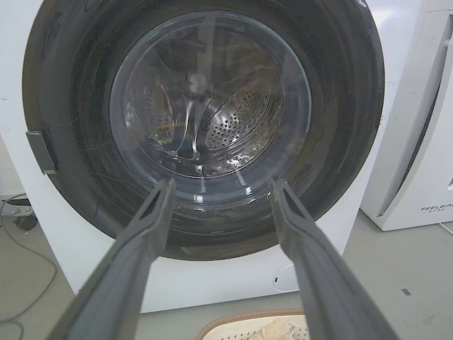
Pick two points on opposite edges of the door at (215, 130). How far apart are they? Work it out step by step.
Actual span ≈ 48.6 cm
Endpoints: (31, 130), (376, 130)
Apparent span = 376 − 31 = 345 px
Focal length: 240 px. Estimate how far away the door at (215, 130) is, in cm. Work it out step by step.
Distance from the camera = focal length × actual span ÷ apparent span = 240 × 48.6 ÷ 345 = 33.8 cm
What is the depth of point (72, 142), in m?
0.329
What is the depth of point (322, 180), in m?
0.410
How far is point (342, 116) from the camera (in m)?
0.362
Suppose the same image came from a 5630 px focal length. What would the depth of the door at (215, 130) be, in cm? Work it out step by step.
Distance from the camera = focal length × actual span ÷ apparent span = 5630 × 48.6 ÷ 345 = 793.1 cm
